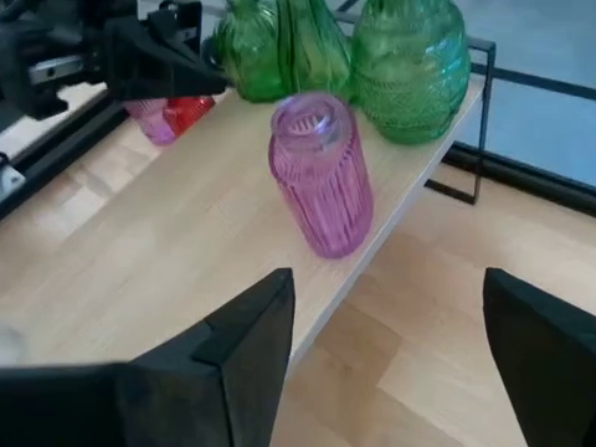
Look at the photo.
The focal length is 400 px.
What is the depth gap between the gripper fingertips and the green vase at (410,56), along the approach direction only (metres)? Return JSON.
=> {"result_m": 0.145}
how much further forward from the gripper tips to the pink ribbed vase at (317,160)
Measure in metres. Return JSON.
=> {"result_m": 0.090}
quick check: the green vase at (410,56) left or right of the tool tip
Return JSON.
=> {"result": "right"}
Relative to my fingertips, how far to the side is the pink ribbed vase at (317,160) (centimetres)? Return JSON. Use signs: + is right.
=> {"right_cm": -2.7}
